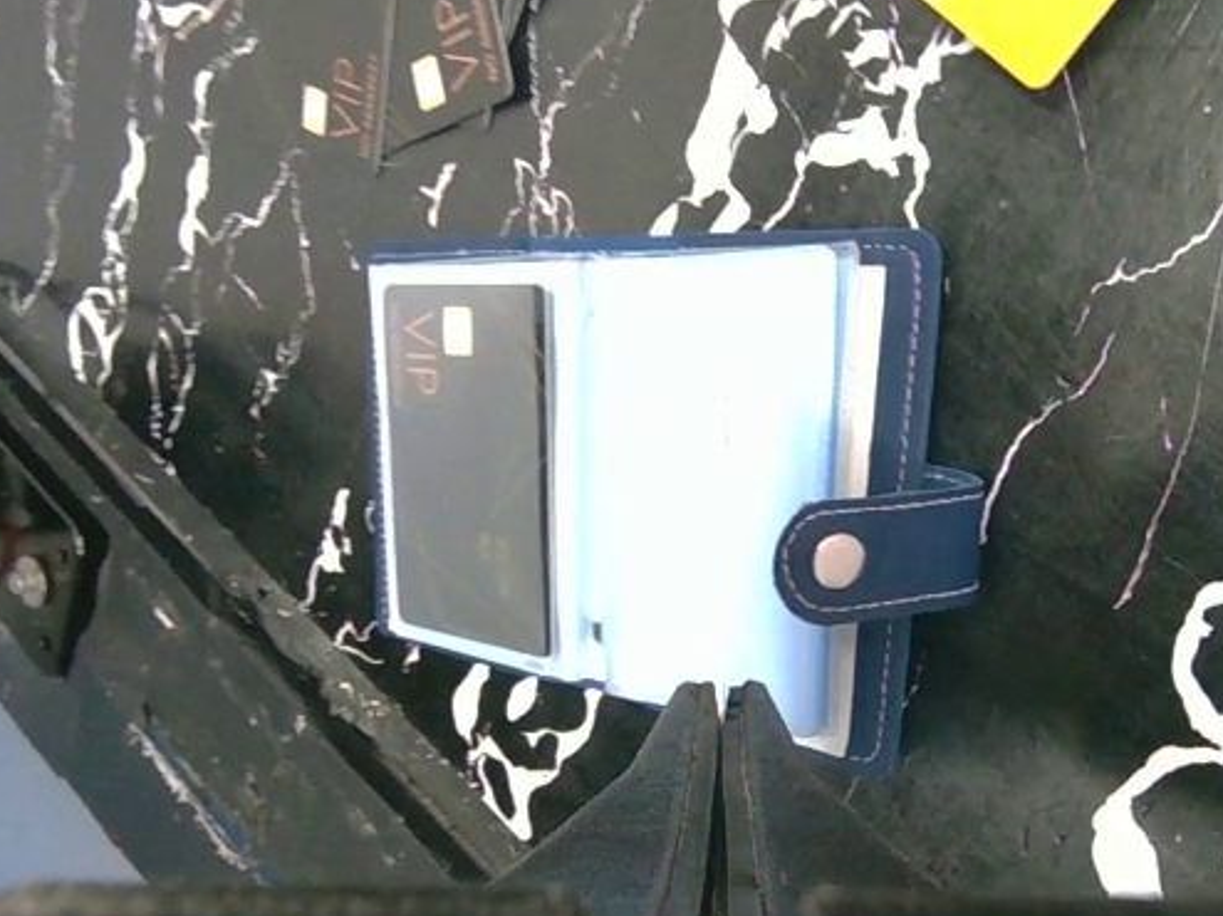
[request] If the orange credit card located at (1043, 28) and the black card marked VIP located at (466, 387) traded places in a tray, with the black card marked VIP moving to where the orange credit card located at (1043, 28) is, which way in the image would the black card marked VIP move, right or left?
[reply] Right.
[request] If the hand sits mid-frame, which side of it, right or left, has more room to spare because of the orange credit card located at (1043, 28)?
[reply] Left.
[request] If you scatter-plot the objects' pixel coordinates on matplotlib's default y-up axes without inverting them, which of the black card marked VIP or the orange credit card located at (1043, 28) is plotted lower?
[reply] The orange credit card.
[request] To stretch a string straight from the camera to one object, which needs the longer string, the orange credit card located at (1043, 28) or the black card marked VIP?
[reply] The black card marked VIP.
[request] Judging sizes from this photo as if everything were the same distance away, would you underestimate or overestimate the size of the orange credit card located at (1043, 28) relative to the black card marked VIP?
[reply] Overestimate.
